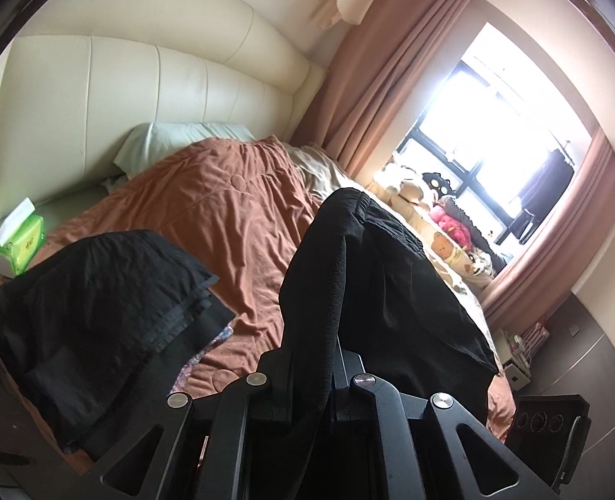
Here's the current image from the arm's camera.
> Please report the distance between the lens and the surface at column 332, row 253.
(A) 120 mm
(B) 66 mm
(A) 120 mm
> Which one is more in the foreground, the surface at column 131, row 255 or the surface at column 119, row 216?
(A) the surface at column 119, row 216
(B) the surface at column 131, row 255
(B) the surface at column 131, row 255
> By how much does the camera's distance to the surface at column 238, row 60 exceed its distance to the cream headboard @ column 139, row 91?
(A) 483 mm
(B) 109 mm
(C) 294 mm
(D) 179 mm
(C) 294 mm
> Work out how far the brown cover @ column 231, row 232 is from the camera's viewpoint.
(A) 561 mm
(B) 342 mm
(A) 561 mm
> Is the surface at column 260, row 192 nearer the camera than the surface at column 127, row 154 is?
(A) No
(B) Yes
(A) No
